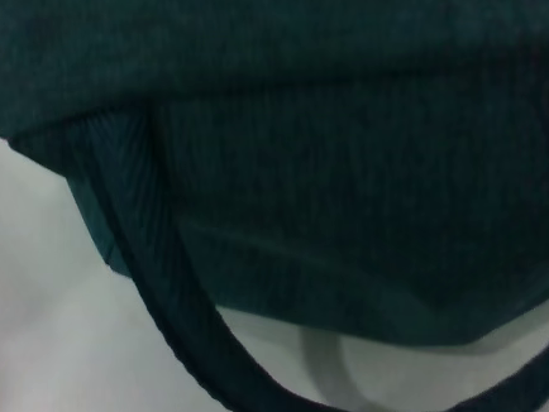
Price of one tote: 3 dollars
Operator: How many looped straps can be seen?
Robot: One strap
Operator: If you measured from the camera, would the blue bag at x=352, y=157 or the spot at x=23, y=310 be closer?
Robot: The blue bag at x=352, y=157
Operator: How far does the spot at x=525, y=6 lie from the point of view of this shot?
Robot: ~14.2 centimeters
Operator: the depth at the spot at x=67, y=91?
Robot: ~17.1 centimeters
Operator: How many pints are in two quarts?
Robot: Four pints
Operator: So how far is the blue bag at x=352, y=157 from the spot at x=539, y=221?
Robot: ~4.4 centimeters
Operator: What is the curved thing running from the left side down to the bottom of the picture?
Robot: It is a dark, ribbed fabric strap, probably a bag handle.
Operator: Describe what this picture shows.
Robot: A dark teal fabric item, which looks like a bag, fills most of the view. A ribbed strap loops down from it over a plain pale surface, where a soft shadow falls. The picture is dim and a little blurry.
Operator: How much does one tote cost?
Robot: 3 dollars
